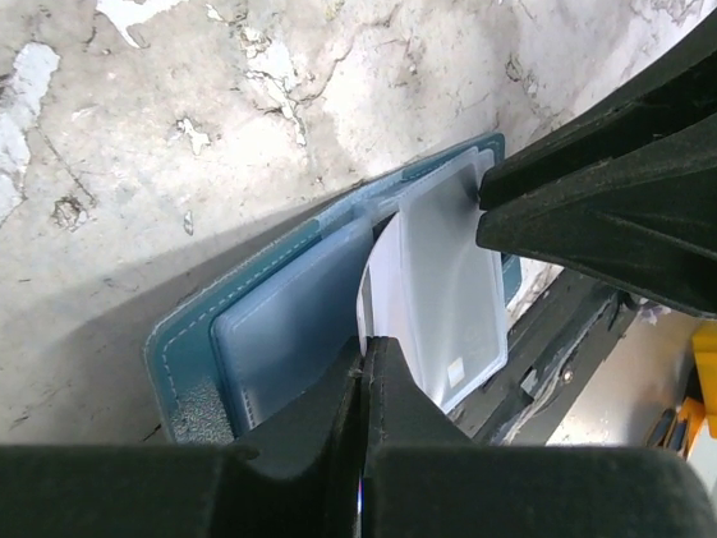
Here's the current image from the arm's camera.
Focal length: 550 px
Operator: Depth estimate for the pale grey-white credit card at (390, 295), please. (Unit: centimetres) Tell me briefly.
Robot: The pale grey-white credit card at (390, 295) sits about 16.7 centimetres away.
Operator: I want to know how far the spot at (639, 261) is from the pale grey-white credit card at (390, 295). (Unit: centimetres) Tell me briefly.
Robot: It comes to 8.0 centimetres.
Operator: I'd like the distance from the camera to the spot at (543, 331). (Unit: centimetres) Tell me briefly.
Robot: The spot at (543, 331) sits about 30.7 centimetres away.
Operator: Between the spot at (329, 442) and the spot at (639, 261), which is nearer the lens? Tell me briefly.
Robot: Pretty sure it's the spot at (329, 442).
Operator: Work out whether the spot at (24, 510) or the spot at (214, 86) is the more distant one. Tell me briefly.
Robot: Farther: the spot at (214, 86)
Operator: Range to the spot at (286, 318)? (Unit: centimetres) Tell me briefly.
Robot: Around 13.6 centimetres.
